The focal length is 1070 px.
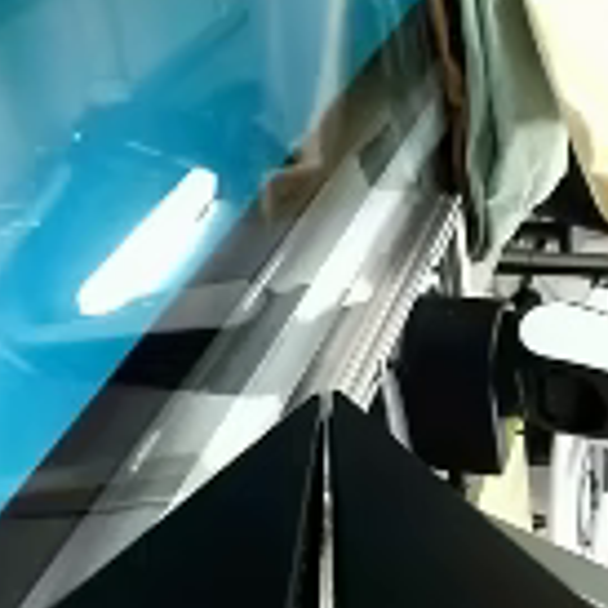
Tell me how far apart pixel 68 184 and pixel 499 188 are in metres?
0.604

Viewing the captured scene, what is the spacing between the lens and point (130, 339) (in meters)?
0.501

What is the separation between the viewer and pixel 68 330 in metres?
0.455

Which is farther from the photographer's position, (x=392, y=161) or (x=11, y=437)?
(x=392, y=161)

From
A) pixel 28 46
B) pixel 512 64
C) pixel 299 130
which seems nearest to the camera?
pixel 28 46

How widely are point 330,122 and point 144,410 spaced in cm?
26.9

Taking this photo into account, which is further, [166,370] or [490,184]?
[490,184]

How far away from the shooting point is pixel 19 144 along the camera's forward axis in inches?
16.26

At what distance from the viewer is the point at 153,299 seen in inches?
20.34

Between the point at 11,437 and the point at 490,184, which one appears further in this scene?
the point at 490,184

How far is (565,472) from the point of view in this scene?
5.635 feet

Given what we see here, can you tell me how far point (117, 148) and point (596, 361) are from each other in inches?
16.82

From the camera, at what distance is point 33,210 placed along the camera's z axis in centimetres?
42.5

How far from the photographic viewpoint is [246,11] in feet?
1.893

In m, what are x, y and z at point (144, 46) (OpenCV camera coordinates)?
(-0.073, -0.118, 0.487)

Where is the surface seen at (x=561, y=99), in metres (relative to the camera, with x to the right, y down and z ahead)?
(0.229, -0.182, 0.939)

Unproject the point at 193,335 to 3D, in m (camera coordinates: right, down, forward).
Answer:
(-0.057, 0.016, 0.555)

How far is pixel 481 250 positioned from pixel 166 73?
1.831 feet

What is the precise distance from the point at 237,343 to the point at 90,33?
21.1cm

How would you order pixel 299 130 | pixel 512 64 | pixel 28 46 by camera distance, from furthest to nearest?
pixel 512 64 → pixel 299 130 → pixel 28 46

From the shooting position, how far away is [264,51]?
601 mm

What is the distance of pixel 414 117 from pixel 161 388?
0.417 m

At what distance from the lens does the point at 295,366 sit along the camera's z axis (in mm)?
674
